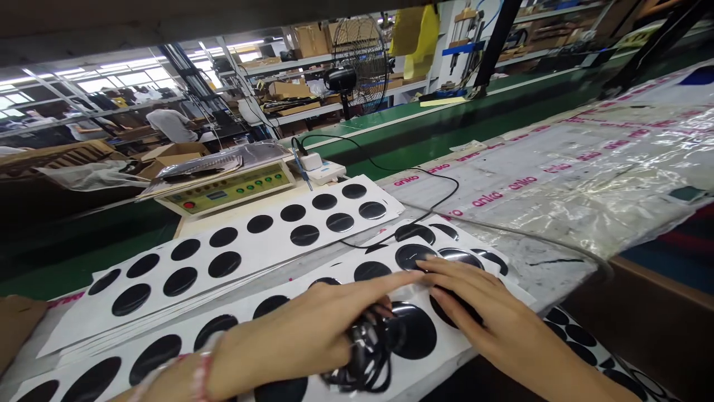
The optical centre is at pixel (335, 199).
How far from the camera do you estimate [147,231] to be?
40.9cm

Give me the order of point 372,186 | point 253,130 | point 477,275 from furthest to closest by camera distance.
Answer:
point 253,130, point 372,186, point 477,275

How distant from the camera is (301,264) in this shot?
275 mm

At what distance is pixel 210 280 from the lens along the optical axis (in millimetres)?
258

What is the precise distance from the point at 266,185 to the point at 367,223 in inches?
10.10

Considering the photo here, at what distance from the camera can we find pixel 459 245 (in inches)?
9.82

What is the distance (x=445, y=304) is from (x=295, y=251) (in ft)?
0.677

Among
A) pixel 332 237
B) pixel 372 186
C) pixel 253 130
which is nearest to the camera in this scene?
pixel 332 237

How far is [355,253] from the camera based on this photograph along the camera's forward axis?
26.4cm

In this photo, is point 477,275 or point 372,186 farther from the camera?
point 372,186

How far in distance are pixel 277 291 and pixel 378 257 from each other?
0.149 m

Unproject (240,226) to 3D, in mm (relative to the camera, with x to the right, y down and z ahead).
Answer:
(-178, 67, 327)

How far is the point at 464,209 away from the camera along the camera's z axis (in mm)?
309

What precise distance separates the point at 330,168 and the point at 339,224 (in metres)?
0.183

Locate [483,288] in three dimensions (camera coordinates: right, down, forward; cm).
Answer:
(13.5, 10.7, 15.8)

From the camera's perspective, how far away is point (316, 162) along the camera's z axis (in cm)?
42.4

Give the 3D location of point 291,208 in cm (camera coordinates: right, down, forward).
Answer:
(-8.8, 2.3, 34.5)

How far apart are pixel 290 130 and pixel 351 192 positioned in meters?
2.144

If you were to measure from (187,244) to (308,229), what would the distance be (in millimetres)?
228

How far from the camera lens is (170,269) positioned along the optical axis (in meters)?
0.284

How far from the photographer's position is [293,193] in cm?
38.9
